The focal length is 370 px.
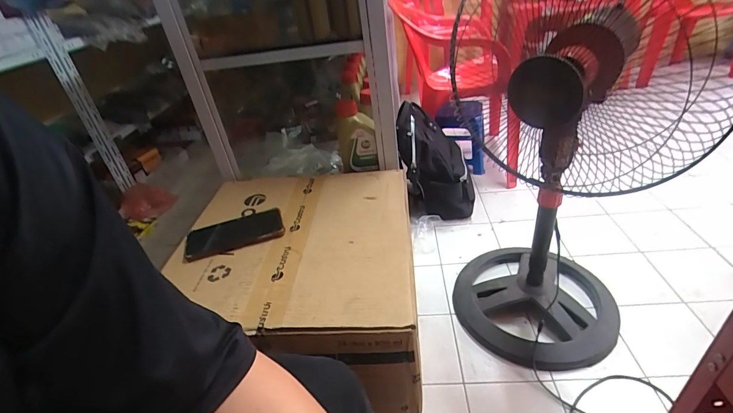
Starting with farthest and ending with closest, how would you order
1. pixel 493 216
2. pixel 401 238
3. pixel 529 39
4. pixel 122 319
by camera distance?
pixel 529 39 > pixel 493 216 > pixel 401 238 > pixel 122 319

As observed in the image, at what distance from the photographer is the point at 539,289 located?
984 mm

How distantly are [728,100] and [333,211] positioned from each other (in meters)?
0.572

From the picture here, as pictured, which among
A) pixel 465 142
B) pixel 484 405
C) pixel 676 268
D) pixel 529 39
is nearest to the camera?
pixel 484 405

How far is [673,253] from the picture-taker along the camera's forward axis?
45.97 inches

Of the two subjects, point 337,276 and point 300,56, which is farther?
point 300,56

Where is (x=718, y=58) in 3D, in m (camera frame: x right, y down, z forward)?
(0.400, -0.168, 0.420)

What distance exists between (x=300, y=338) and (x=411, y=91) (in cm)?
250.1

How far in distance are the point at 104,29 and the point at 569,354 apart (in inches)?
84.53

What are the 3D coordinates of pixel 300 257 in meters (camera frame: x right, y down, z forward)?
(-0.104, 0.081, 0.584)

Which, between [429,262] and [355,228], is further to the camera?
[429,262]

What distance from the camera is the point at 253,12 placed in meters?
0.717

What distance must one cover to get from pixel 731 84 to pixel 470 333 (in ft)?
2.432

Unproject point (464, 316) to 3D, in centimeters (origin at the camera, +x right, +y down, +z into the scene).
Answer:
(26.9, 30.0, 101.5)

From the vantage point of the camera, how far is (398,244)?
59.0cm

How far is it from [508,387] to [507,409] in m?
0.051

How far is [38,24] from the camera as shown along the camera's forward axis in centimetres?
142.5

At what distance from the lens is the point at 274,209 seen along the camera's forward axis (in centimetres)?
69.4

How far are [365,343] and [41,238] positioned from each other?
0.361m

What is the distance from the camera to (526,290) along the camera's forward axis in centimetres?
99.2

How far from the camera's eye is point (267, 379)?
302 mm

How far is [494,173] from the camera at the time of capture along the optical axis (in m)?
1.642

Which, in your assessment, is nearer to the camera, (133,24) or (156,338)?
(156,338)
